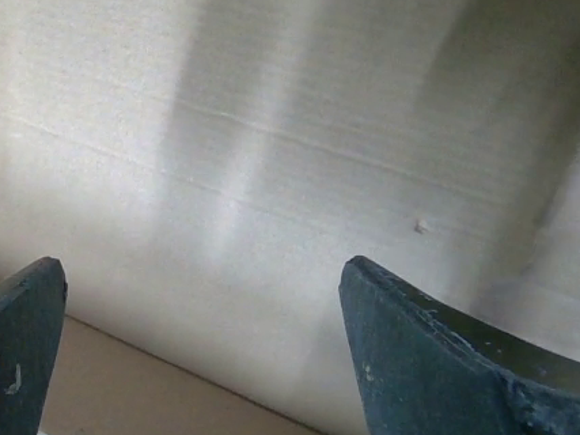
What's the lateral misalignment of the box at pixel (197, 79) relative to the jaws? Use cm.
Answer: left by 0.2
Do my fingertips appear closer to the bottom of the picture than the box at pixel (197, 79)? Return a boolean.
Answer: True
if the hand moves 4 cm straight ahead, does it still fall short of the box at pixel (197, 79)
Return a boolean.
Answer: True
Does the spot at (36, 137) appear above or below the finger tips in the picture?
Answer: Above
